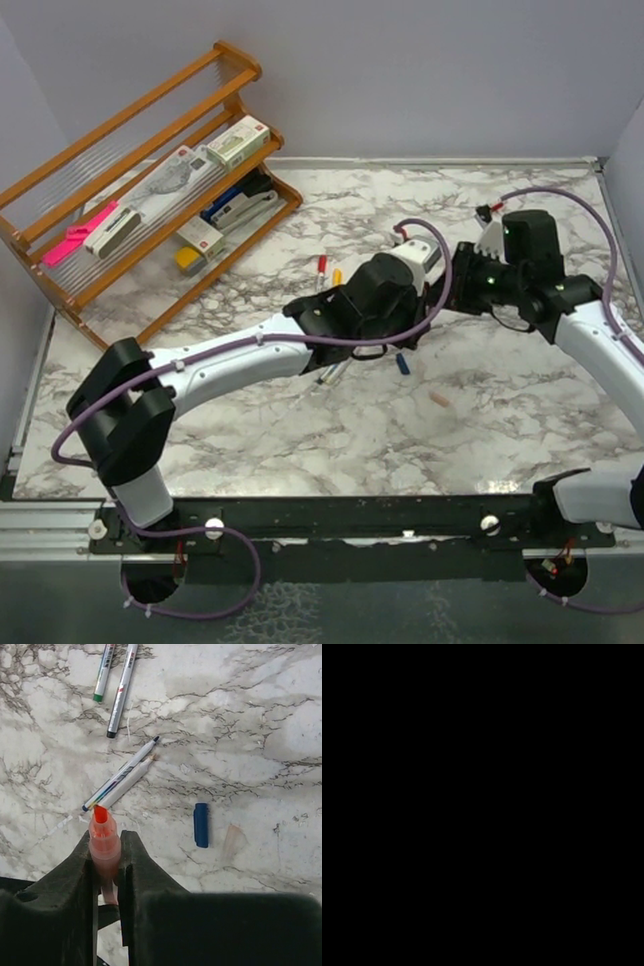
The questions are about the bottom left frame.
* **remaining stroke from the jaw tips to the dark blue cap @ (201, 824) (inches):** 3.3
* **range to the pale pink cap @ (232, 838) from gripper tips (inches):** 6.7
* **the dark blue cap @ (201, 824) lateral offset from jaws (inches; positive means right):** 3.1
